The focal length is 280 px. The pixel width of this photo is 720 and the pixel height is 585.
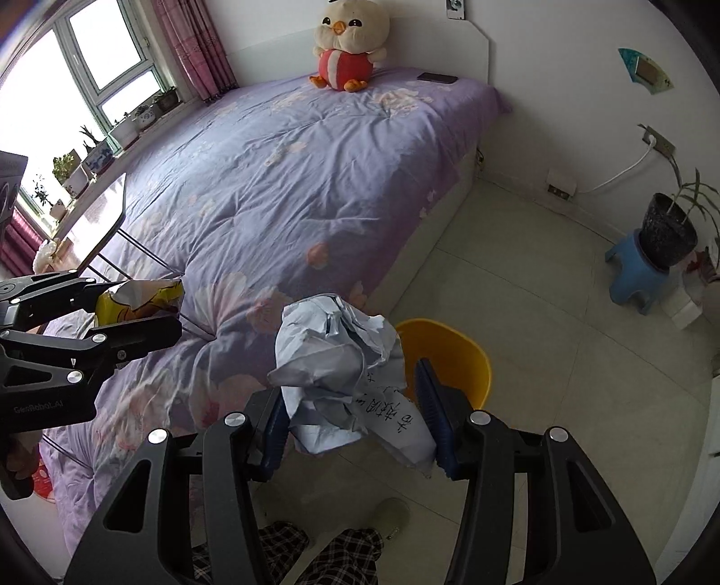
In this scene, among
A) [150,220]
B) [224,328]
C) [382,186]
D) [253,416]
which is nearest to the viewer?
[253,416]

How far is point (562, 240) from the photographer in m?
0.938

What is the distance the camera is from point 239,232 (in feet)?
1.765

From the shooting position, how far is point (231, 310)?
427 millimetres

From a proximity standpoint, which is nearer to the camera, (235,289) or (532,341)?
(235,289)

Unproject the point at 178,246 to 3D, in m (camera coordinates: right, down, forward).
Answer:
(-0.476, -0.128, 0.608)

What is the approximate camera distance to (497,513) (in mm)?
42

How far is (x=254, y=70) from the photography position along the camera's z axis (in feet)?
4.327

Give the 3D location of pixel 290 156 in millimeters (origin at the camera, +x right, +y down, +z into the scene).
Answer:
(-191, -384, 683)

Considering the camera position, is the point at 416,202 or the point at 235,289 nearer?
the point at 235,289

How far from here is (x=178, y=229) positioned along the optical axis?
0.653 metres

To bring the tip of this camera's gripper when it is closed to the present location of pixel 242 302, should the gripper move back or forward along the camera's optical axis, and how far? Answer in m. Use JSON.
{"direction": "forward", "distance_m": 0.296}

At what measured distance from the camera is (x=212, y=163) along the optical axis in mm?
822

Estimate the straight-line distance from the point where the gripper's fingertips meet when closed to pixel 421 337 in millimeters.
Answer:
401

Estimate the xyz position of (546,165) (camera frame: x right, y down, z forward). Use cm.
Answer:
(80.5, -55.8, 89.4)

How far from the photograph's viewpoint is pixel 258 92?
1.289m

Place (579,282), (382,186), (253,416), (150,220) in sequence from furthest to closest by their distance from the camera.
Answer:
(579,282), (150,220), (382,186), (253,416)

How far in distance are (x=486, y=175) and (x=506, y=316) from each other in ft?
2.389

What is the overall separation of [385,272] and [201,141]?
3.964 ft

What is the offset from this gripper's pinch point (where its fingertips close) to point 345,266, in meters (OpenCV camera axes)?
(-0.025, -0.086, 0.339)

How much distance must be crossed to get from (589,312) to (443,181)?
0.747 meters

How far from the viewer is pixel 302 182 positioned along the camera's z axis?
1.865 feet

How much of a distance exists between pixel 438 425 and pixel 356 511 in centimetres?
77.3

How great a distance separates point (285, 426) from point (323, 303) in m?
0.046

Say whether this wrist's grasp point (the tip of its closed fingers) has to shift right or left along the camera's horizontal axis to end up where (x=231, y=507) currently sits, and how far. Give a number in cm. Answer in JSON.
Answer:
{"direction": "left", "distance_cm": 3.0}

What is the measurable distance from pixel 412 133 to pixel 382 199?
0.242 meters

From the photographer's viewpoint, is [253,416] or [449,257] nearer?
[253,416]
